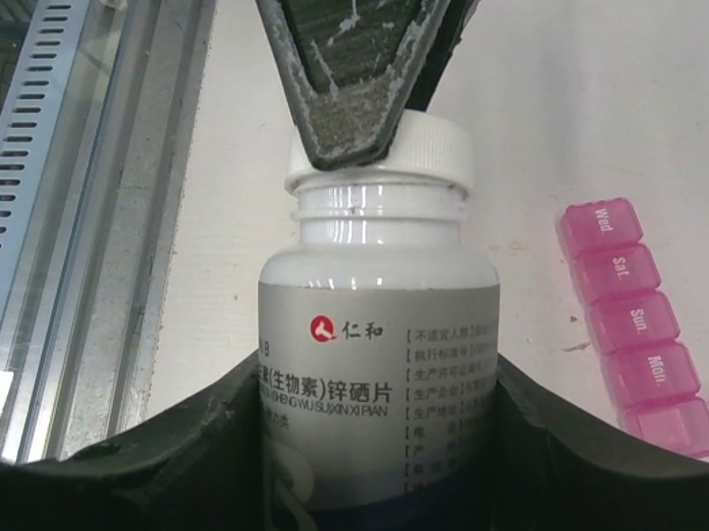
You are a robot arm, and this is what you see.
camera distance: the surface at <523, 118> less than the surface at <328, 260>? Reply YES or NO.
NO
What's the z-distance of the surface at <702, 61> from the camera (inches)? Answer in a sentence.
The surface at <702, 61> sits about 14.0 in away.
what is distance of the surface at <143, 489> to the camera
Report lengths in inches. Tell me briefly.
2.4 in.
